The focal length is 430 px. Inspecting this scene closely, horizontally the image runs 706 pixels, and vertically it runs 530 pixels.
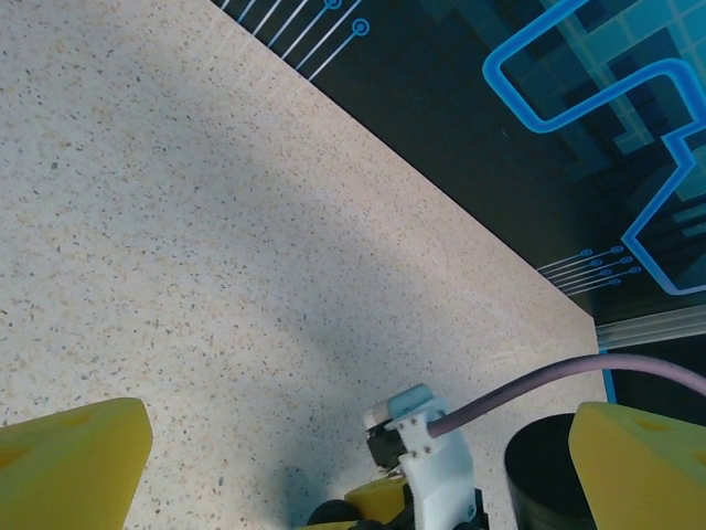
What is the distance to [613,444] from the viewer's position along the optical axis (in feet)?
0.26

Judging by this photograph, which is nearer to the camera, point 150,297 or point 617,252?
point 150,297

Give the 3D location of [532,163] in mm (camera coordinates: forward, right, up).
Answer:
(549, 230, 129)

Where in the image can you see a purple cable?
(530,387)

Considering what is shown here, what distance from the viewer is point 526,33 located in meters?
0.41

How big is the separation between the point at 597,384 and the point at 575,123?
50.3 centimetres

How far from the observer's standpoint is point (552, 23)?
1.327ft

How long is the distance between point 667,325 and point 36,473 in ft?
3.20

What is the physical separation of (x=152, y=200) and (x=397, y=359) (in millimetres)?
270

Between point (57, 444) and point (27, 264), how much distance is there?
0.762 feet

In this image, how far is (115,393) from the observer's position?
259 mm

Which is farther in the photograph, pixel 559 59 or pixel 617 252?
pixel 617 252

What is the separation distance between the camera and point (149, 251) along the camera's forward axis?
0.987ft

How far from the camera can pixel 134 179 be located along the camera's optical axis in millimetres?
309

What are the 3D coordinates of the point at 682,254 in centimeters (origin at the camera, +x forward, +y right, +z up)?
(66.1, 51.2, 1.5)

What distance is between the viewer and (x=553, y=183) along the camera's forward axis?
573 millimetres

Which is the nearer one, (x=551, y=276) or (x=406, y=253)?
(x=406, y=253)

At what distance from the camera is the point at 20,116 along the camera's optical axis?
0.27 metres
